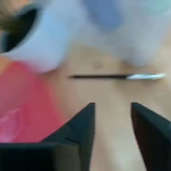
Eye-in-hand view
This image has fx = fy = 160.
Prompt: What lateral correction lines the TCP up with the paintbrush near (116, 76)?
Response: 1.1 centimeters right

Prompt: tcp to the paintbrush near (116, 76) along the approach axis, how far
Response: 12.0 centimeters

